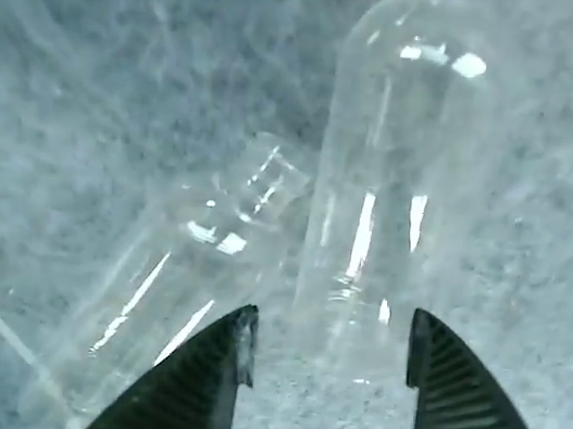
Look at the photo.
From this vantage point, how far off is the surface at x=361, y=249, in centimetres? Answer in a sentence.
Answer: In camera coordinates, the surface at x=361, y=249 has a depth of 15.8 centimetres.
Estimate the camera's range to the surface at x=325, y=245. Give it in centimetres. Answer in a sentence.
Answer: Along the camera's viewing axis, the surface at x=325, y=245 is 15.8 centimetres out.
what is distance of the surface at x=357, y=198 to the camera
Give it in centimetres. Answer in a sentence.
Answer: In camera coordinates, the surface at x=357, y=198 has a depth of 15.1 centimetres.
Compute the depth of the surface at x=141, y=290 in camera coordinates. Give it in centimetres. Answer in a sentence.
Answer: The surface at x=141, y=290 appears at a camera distance of 16.9 centimetres.
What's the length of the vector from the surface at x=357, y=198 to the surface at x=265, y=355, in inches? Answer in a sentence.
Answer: The 3D distance between the surface at x=357, y=198 and the surface at x=265, y=355 comes to 2.7 inches.
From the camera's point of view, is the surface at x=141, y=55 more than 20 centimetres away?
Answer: no
